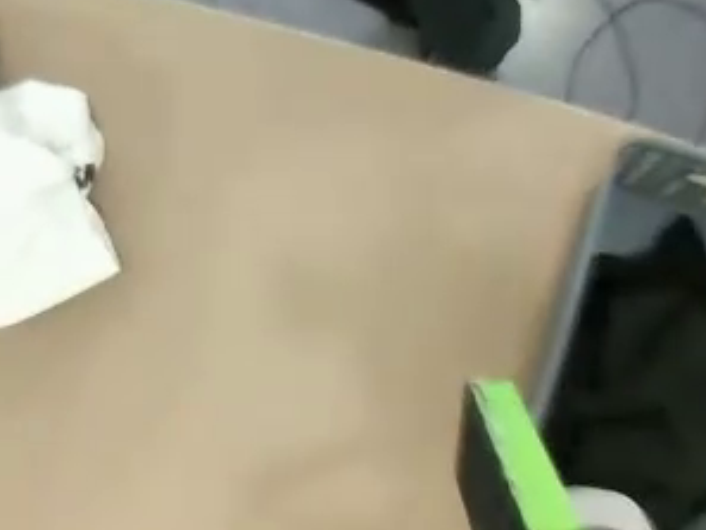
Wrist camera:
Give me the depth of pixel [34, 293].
About 68.3 cm
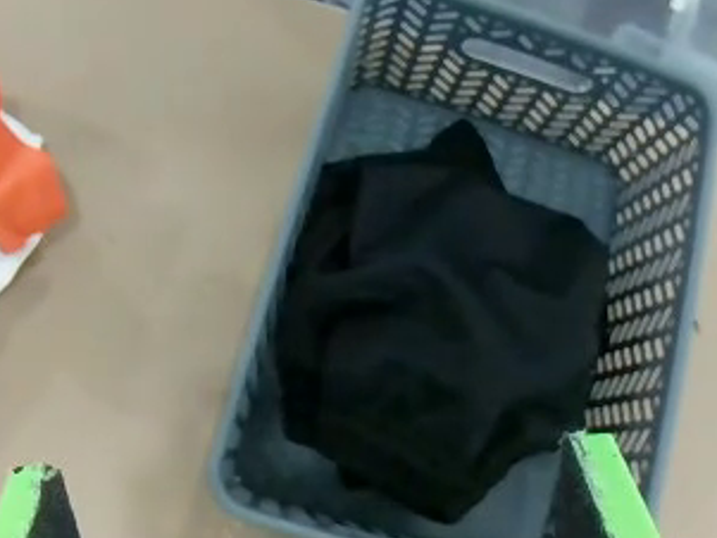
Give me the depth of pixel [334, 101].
About 44.5 cm
